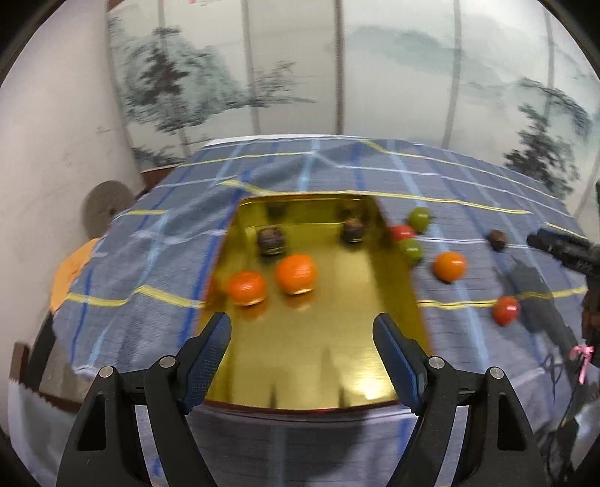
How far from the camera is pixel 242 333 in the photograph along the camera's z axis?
0.675 feet

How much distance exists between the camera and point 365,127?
2.788 ft

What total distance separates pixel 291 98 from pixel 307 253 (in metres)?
0.937

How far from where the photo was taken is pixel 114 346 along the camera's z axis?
0.159 metres

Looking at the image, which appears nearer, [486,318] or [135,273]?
[486,318]

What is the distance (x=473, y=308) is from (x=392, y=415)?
0.501 ft

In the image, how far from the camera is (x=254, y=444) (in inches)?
5.22

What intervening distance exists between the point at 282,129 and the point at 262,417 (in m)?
1.152

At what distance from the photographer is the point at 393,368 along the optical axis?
0.263 ft

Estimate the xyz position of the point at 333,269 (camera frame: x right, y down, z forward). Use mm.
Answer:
(38, 19, 259)

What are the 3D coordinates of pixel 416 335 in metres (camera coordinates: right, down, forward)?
(0.094, 0.066, 0.162)

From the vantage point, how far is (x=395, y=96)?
716 mm

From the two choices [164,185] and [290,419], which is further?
[164,185]

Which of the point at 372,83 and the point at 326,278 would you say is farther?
the point at 372,83

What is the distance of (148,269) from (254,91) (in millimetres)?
1081

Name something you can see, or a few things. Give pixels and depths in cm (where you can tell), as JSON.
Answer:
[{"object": "red fruit", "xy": [403, 232], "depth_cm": 26.0}, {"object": "plain white wall", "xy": [48, 131]}, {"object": "gold tray", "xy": [318, 356], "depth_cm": 19.0}, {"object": "blue plaid cloth", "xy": [307, 165], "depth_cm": 41.1}, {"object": "grey stone disc", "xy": [106, 204], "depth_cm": 107.8}]

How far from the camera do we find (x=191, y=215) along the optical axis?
313 mm

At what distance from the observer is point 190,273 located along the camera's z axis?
251mm
